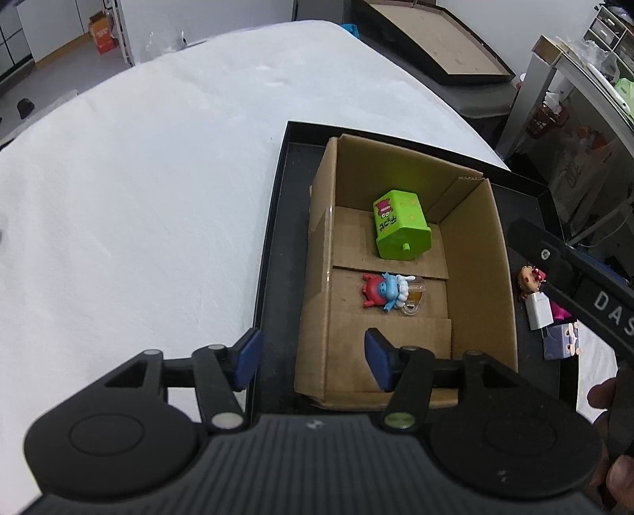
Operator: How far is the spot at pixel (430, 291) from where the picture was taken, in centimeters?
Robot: 28.3
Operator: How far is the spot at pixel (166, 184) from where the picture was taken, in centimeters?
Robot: 30.6
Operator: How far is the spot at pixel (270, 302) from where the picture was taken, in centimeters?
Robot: 26.4
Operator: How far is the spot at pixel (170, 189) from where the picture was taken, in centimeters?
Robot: 30.3
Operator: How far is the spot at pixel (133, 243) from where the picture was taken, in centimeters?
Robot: 27.1
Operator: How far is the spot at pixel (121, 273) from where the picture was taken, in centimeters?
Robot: 25.7
